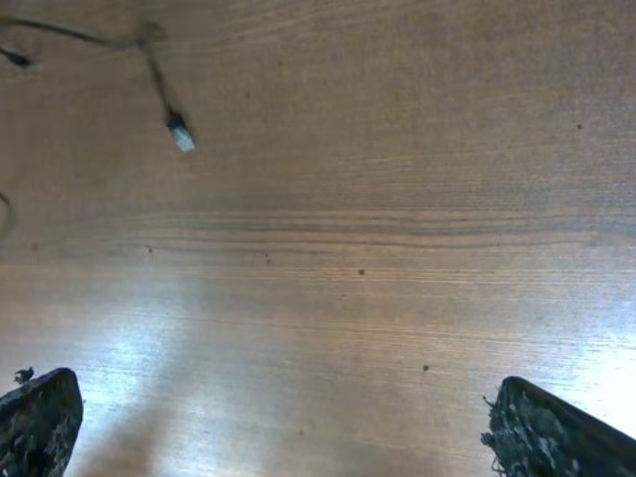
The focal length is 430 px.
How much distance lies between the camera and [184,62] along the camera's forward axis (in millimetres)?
361

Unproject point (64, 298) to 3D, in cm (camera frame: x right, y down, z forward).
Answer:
(-28.3, 6.7, 46.1)

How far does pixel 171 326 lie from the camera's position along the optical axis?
423 millimetres

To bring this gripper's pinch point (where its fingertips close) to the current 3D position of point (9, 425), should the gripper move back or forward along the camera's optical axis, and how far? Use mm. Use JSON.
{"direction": "back", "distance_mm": 27}

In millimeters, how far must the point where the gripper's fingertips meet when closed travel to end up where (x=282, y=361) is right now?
308

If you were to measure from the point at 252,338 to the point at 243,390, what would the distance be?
57mm

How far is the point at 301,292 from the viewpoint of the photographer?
0.37 meters

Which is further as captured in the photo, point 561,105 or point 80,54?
point 80,54

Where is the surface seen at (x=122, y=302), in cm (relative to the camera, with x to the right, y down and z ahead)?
(-20.4, 6.7, 43.6)

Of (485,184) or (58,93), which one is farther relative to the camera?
(58,93)

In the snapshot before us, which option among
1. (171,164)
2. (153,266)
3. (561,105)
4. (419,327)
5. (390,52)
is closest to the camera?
(561,105)

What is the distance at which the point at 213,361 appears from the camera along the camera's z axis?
41.6 centimetres

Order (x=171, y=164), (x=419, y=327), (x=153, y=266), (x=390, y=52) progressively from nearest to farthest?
(x=390, y=52) < (x=419, y=327) < (x=171, y=164) < (x=153, y=266)

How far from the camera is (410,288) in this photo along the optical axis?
34.3 centimetres

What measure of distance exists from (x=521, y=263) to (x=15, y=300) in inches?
21.11

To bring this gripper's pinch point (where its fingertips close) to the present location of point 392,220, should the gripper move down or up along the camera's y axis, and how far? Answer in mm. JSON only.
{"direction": "up", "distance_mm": 48}

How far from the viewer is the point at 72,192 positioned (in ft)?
1.40

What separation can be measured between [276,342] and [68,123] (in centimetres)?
29.7

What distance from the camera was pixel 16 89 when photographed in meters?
0.42

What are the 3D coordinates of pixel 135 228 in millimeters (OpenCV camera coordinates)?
(-179, -10, 412)

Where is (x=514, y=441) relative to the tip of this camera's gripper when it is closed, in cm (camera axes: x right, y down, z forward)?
(4.6, 0.6, -0.6)

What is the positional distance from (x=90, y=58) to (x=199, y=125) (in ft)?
0.43

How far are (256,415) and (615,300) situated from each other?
0.31 metres

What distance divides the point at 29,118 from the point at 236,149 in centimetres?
24.2

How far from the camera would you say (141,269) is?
0.42m

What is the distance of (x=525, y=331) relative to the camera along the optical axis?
324mm
